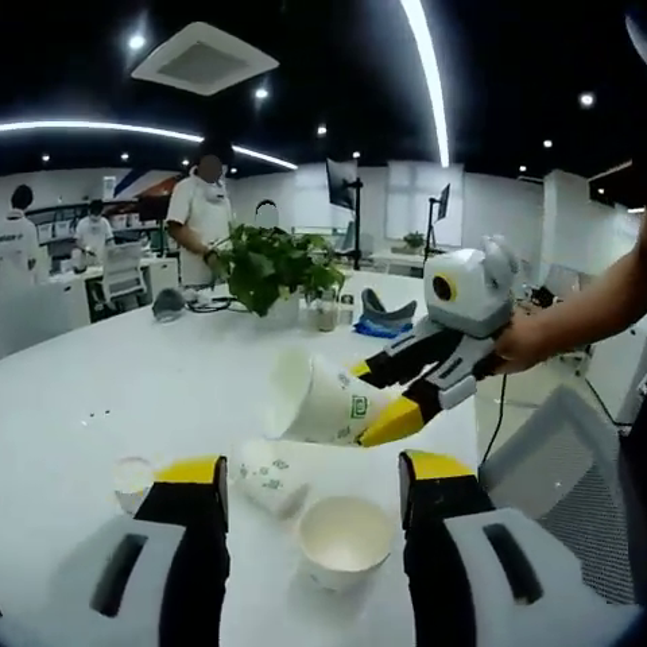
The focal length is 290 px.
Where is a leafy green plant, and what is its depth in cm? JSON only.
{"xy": [270, 263], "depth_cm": 74.7}
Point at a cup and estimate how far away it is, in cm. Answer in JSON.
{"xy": [321, 405], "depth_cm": 18.0}
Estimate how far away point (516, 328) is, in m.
0.216
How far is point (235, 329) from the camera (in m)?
0.856
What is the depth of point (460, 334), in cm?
23.3
